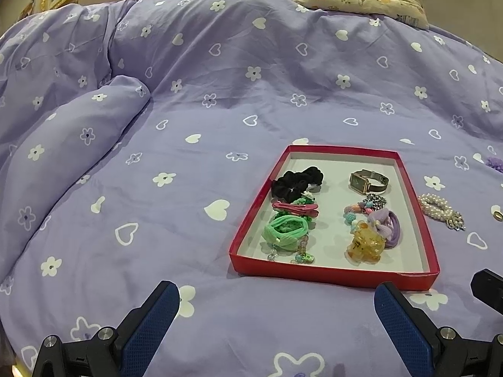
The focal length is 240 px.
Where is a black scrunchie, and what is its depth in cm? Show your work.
Pixel: (288, 188)
Endpoints: (273, 196), (318, 168)
Apparent size = √((318 - 273)² + (196 - 168)²) = 53 px
True size ≈ 8.1 cm
Distance = focal length × true size / apparent size = 240 × 8.1 / 53 = 36.7 cm
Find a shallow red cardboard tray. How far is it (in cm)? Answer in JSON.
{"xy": [358, 278], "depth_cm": 20.0}
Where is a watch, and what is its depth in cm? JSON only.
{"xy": [360, 178], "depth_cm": 33.3}
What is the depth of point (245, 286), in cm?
22.4
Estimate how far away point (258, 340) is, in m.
0.168
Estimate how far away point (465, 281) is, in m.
0.190
